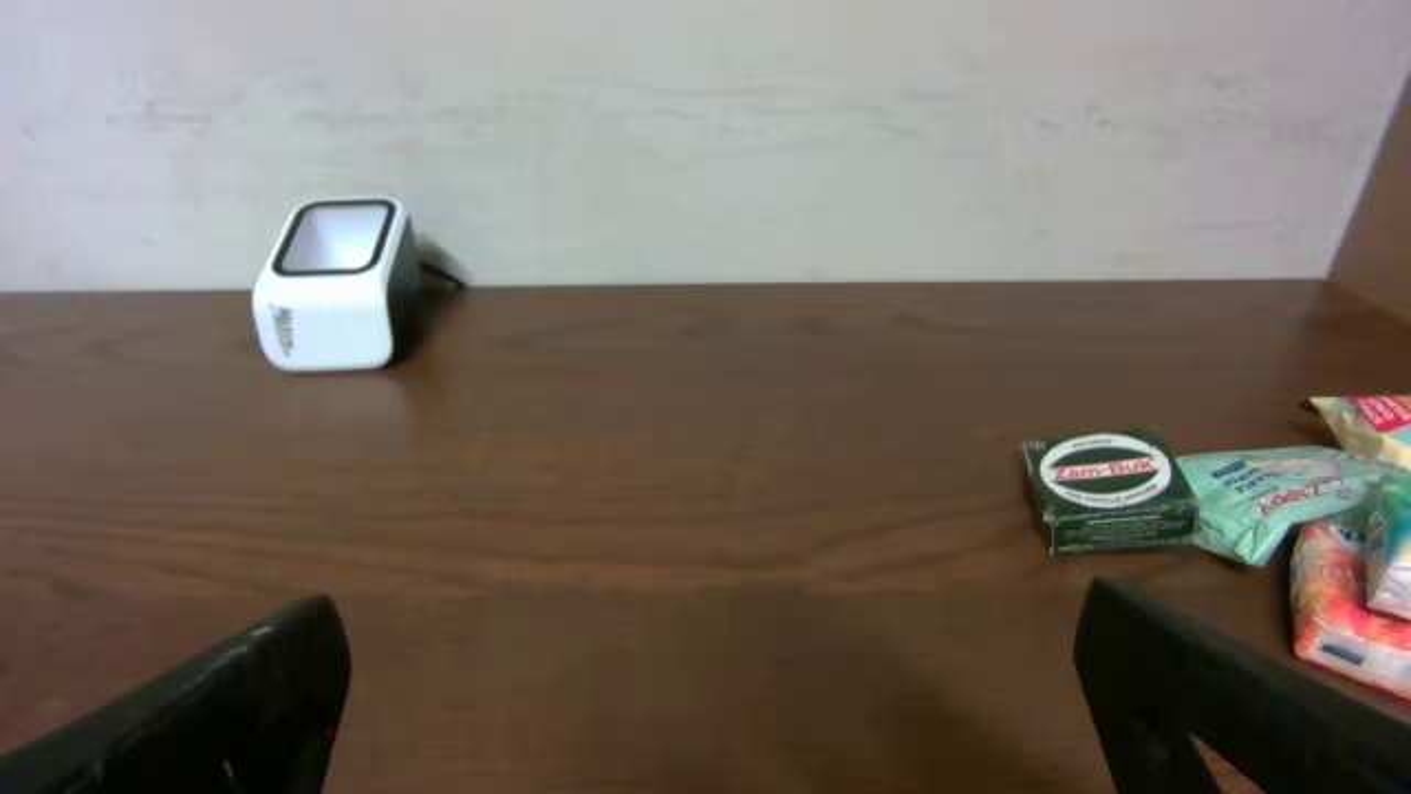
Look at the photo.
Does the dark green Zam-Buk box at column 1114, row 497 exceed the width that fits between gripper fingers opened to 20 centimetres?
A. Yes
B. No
B.
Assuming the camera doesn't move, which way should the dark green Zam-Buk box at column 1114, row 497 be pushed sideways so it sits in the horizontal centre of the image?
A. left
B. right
A.
